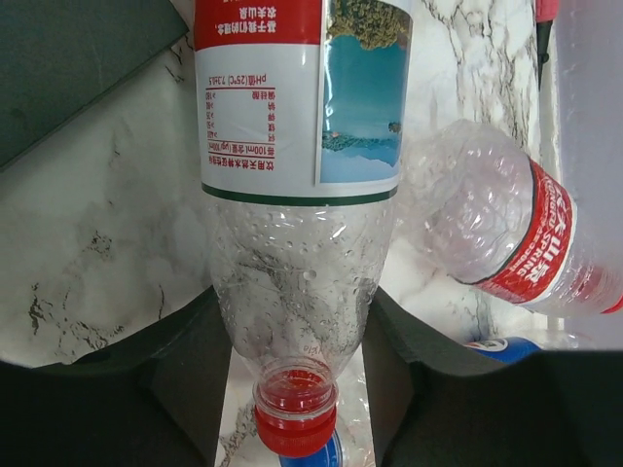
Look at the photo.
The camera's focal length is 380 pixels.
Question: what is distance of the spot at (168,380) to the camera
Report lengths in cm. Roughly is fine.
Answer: 7

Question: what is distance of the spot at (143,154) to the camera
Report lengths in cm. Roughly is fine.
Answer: 13

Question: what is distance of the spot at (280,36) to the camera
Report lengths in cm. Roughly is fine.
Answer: 9

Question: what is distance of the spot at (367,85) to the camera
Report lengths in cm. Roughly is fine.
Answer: 9

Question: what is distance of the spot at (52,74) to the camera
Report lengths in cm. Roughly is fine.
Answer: 9

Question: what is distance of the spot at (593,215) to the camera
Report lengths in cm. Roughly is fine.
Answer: 28

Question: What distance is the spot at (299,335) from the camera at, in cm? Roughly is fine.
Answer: 11

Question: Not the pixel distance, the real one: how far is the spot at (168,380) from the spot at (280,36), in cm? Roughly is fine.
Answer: 8

